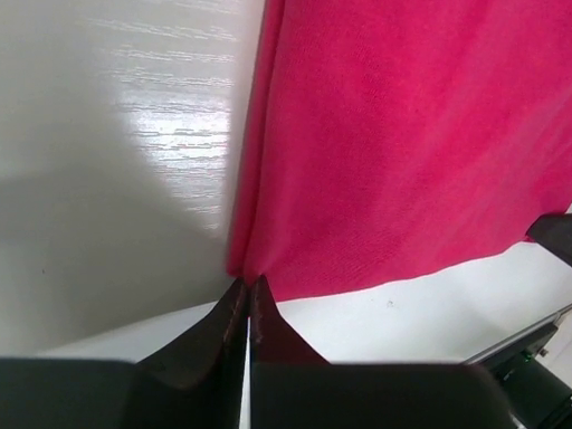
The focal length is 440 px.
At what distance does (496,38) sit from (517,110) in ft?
0.132

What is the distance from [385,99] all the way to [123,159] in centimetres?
7.5

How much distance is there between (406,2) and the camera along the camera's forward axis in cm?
11.4

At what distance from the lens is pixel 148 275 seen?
0.122m

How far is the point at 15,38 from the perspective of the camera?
0.245 feet

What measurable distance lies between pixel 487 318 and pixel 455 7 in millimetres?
304

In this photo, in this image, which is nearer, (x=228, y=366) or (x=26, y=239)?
(x=228, y=366)

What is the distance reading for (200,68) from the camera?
0.322 ft

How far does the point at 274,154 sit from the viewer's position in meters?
0.119

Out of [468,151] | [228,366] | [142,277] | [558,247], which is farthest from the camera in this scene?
[558,247]

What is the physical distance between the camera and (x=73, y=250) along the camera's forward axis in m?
0.104

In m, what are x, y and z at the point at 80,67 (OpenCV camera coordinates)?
(-0.039, -0.028, 0.083)

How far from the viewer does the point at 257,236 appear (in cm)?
13.4

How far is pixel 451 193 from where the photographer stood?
0.584 ft

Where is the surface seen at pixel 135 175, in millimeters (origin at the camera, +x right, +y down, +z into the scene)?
(-36, -9, 103)

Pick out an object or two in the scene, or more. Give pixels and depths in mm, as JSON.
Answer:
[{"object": "magenta-red t-shirt", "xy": [412, 131], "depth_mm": 142}]

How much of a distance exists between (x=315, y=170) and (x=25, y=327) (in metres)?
0.089

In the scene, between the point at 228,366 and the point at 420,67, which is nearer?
the point at 228,366
